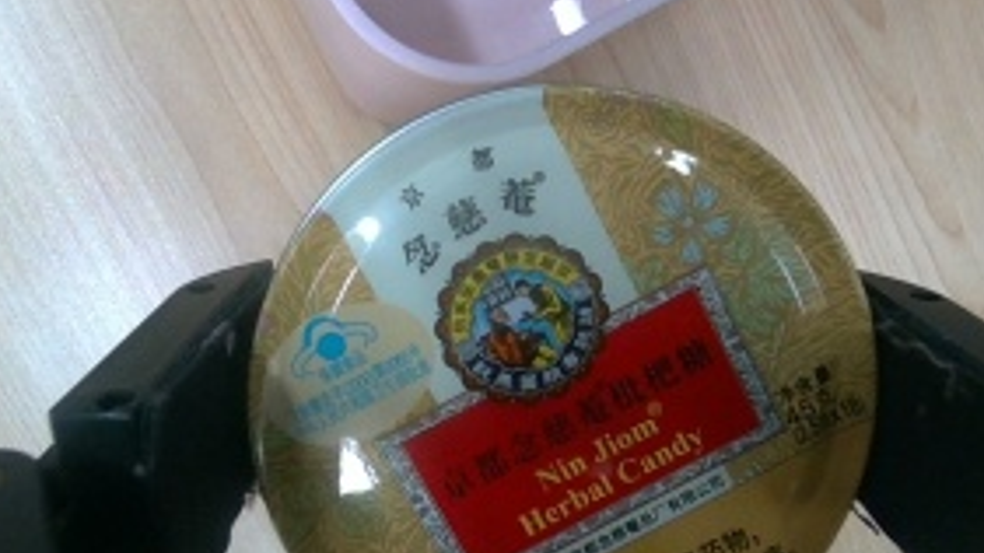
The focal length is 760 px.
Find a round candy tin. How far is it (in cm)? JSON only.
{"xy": [562, 376], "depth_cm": 7.7}
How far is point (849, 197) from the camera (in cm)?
27.4
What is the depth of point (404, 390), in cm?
7.7
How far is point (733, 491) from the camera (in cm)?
8.0
